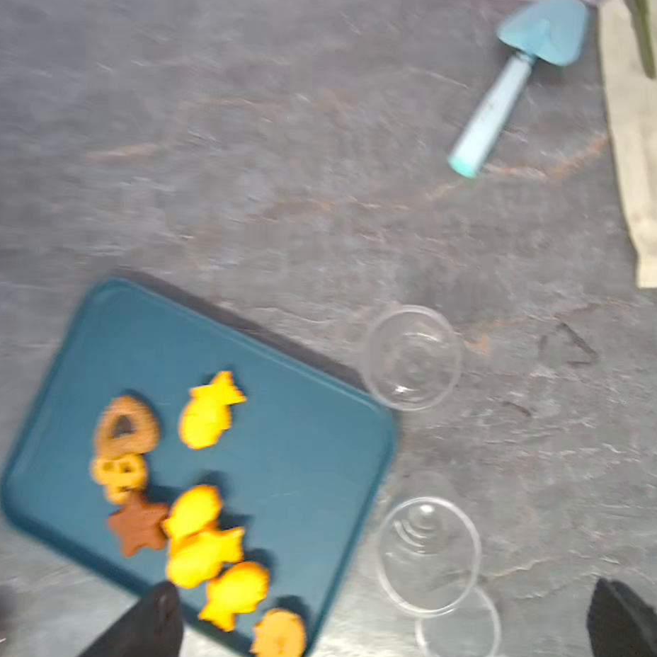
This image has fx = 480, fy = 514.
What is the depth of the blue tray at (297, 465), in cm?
43.2
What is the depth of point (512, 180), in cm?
43.2
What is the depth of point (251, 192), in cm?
45.0
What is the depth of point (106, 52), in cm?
47.9
